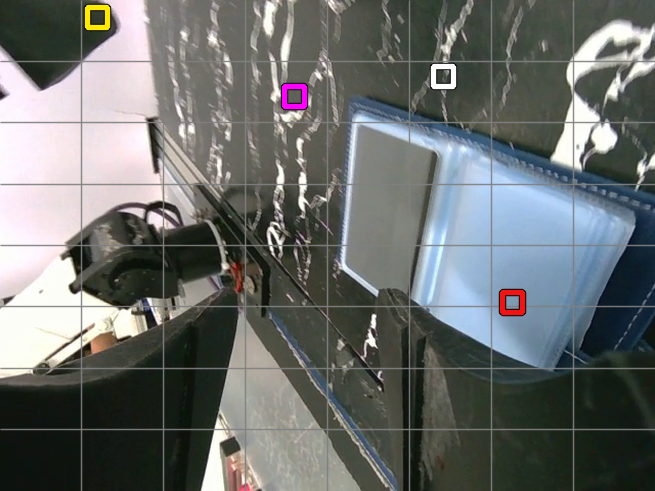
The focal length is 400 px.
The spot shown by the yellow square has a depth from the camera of 21.0 centimeters.
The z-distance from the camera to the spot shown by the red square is 14.3 centimeters.
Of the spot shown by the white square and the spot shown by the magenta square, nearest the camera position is the spot shown by the white square.
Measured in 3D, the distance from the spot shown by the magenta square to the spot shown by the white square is 12.6 centimeters.
